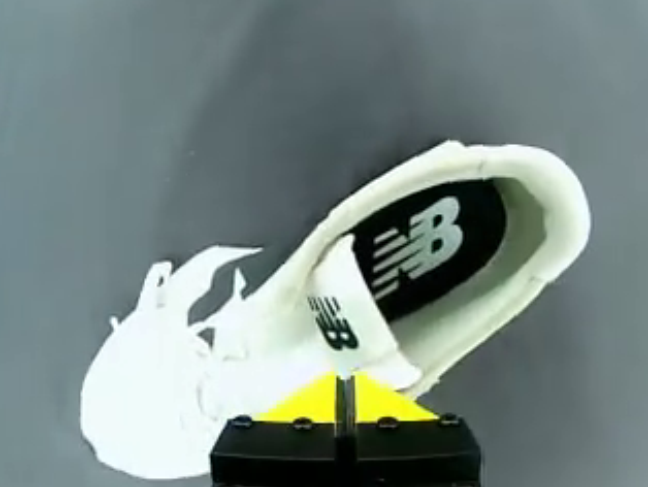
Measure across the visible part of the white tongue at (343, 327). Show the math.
True size: about 2.0 cm
Edges: (324, 337), (378, 310)
Size in pixels = sqrt((378 - 324)^2 + (337 - 310)^2) = 60 px
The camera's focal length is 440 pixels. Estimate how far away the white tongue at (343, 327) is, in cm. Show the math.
Depth = focal length * true size / size in pixels = 440 * 2.0 / 60 = 14.7 cm
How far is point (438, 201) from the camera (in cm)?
20.4
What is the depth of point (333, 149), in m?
0.25
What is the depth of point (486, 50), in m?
0.25
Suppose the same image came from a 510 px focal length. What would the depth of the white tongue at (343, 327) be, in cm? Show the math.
Depth = focal length * true size / size in pixels = 510 * 2.0 / 60 = 17.0 cm
